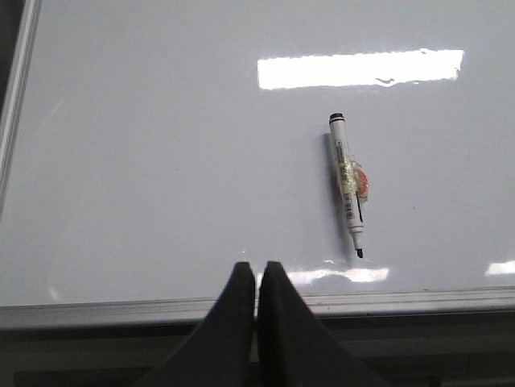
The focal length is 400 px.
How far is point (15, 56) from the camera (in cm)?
40.0
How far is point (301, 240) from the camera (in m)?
0.363
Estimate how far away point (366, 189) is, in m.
0.369
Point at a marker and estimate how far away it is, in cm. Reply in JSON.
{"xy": [346, 173], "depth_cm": 35.9}
